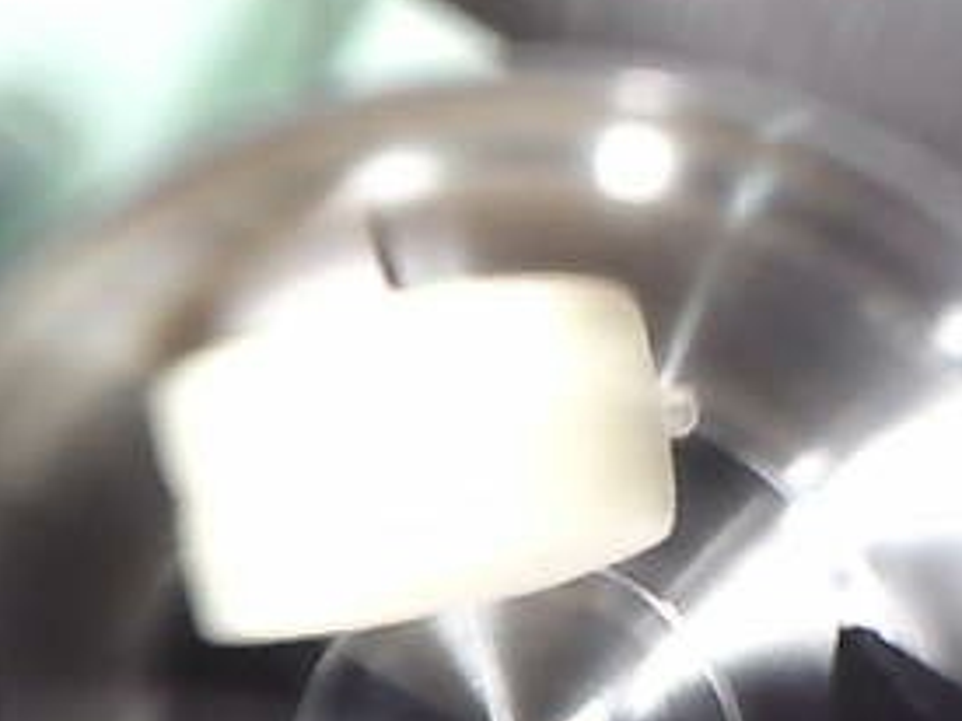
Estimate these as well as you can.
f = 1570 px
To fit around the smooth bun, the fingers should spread 35 millimeters.
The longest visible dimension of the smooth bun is 56 millimeters.
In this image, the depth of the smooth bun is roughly 168 millimeters.
